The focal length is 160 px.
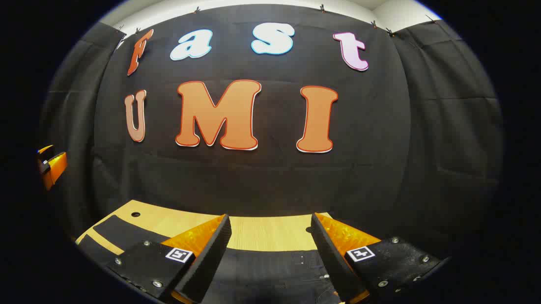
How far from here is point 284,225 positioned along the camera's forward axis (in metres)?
0.650

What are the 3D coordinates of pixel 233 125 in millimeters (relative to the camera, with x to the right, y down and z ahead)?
(-144, -116, 587)

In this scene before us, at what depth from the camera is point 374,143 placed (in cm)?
64.6

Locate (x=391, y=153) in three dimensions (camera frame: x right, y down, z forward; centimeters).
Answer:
(64.0, 1.8, 65.0)

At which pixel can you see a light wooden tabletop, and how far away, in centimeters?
[268,234], 57.9 centimeters

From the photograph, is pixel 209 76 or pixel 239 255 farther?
pixel 209 76

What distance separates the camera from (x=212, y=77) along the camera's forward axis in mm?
544

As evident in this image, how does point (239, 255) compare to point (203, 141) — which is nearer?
point (239, 255)

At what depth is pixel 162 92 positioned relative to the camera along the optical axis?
539mm

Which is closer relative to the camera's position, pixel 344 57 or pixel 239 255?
pixel 239 255

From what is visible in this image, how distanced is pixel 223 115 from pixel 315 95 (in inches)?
14.83

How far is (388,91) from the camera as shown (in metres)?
0.588

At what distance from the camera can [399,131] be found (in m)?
0.624

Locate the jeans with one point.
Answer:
(272,273)

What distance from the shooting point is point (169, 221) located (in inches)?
22.31

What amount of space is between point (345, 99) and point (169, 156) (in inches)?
32.91

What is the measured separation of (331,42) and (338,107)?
1.238ft

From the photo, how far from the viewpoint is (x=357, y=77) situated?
1.886ft

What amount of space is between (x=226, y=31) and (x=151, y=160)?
0.795m
